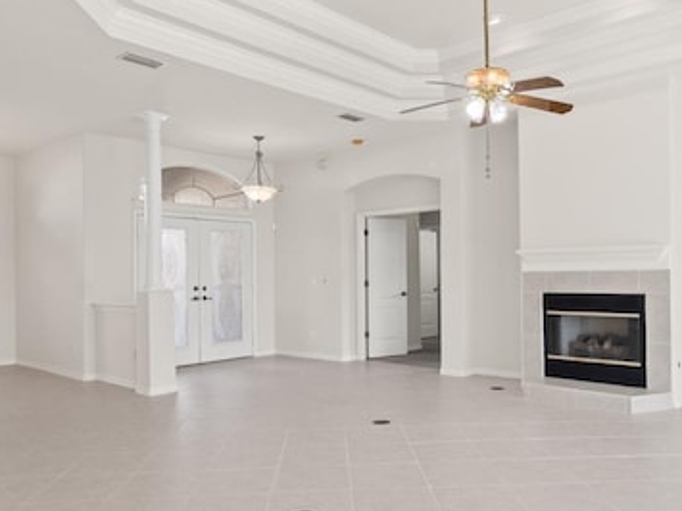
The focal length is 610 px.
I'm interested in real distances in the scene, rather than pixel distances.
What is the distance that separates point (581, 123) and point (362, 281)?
384 centimetres

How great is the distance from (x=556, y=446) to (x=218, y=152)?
6131 millimetres

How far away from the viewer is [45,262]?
26.4 ft

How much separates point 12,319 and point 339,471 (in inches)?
264

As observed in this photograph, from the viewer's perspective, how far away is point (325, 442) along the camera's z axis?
14.7ft

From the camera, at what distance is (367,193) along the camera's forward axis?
8.59 m

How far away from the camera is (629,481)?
3.55 meters

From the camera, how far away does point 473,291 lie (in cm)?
715

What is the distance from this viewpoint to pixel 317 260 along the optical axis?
893 cm

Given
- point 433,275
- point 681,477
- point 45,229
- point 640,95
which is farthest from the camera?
point 433,275

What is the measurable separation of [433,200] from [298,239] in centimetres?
230

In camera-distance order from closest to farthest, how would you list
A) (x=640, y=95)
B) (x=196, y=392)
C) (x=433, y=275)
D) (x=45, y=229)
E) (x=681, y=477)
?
(x=681, y=477)
(x=640, y=95)
(x=196, y=392)
(x=45, y=229)
(x=433, y=275)

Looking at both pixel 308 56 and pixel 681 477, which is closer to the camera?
pixel 681 477

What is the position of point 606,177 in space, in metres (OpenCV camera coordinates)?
(2.47, -0.72, 5.61)

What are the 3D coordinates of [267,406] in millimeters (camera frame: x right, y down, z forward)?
(-682, 1422, 5744)

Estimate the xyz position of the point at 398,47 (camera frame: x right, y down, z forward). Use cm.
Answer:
(54, -193, 566)

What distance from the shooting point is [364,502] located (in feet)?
10.9

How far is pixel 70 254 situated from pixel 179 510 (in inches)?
202

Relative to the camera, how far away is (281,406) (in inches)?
226

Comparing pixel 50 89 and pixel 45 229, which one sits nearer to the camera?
pixel 50 89

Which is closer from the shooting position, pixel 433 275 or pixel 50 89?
pixel 50 89

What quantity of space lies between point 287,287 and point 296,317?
50cm

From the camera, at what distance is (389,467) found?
3.90 metres
